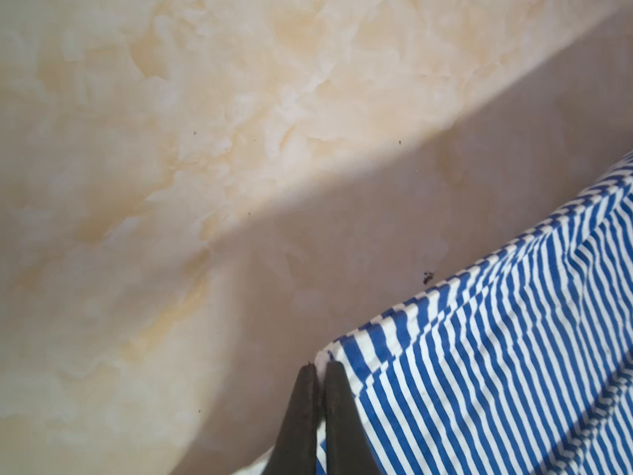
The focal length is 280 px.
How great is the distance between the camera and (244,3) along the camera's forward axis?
0.132 metres

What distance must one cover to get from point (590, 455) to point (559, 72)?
256 millimetres

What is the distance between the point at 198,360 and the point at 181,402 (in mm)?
20

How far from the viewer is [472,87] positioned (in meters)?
0.167

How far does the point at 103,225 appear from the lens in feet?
0.414

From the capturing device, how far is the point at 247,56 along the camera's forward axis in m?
0.135

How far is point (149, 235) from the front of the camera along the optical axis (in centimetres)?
13.1

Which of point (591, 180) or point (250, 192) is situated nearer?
point (250, 192)

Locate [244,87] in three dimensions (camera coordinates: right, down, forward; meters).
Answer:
(-0.035, -0.069, 0.136)

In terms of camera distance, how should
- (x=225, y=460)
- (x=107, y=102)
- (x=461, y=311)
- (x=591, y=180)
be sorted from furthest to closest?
(x=591, y=180) → (x=461, y=311) → (x=225, y=460) → (x=107, y=102)

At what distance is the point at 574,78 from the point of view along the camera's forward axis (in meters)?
0.186

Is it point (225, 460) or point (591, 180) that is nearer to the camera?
point (225, 460)

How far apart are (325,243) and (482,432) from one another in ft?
0.515

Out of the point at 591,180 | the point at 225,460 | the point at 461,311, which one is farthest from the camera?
the point at 591,180

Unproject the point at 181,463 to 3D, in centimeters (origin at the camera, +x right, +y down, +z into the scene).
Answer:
(-6.6, 10.4, 14.3)

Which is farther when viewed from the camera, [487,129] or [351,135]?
[487,129]

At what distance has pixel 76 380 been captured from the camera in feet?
0.424

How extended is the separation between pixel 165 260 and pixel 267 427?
9.7 centimetres

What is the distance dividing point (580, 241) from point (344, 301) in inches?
6.84

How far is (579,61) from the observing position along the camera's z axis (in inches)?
7.31

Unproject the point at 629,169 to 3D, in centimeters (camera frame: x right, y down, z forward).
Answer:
(20.3, -4.1, 17.8)

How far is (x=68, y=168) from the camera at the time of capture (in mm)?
121

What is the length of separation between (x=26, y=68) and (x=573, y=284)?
327mm
